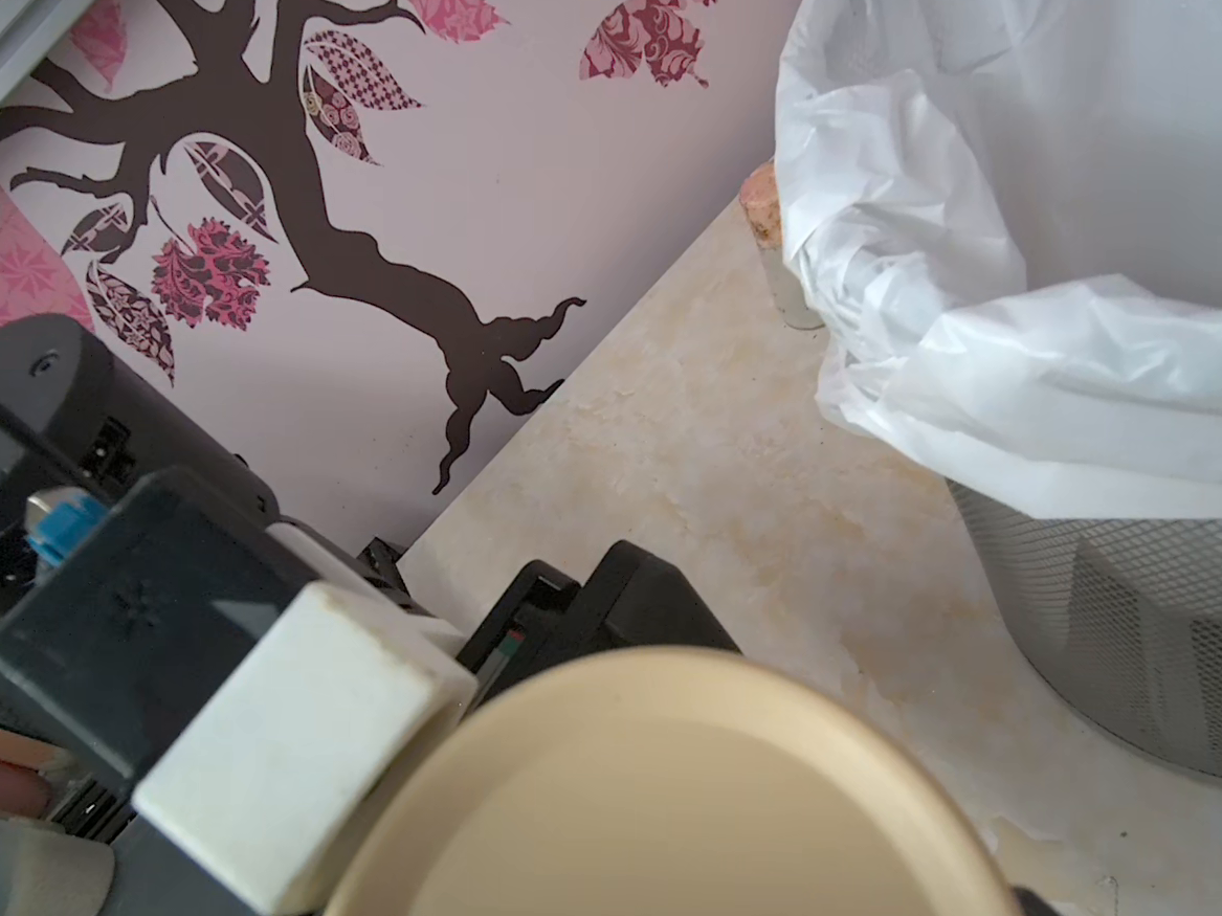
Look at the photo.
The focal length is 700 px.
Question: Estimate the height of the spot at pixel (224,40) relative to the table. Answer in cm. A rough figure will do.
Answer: Around 35 centimeters.

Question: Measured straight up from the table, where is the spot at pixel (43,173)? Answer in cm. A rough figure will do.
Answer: Around 37 centimeters.

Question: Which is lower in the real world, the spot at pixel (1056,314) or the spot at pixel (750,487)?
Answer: The spot at pixel (750,487).

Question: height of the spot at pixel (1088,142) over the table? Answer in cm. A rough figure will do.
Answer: Around 19 centimeters.

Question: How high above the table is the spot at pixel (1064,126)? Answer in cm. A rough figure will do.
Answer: Around 20 centimeters.

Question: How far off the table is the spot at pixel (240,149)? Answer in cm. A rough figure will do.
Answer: Around 30 centimeters.

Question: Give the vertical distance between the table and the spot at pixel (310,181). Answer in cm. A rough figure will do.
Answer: Around 26 centimeters.

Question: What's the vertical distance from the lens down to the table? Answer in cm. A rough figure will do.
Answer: Around 40 centimeters.

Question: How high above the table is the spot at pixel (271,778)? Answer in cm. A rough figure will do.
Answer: Around 35 centimeters.

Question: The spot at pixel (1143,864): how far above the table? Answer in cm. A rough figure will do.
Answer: Around 0 centimeters.

